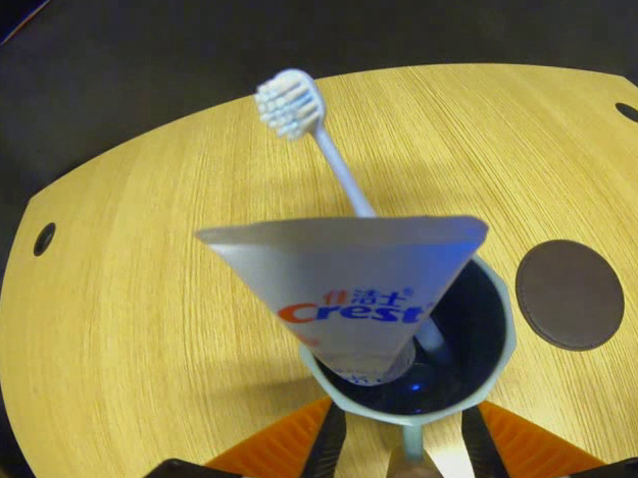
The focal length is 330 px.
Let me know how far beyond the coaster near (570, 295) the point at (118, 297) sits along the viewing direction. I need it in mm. About 95 millimeters.
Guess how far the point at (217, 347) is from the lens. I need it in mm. About 234 millimeters.
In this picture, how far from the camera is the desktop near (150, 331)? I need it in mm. About 255 millimeters.
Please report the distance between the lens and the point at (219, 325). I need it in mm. About 243 millimeters.
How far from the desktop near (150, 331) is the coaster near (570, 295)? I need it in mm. About 352 millimeters.
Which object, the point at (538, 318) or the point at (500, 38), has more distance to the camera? The point at (500, 38).
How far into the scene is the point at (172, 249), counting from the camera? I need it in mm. About 301 millimeters.
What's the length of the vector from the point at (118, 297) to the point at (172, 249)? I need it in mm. About 82 millimeters.
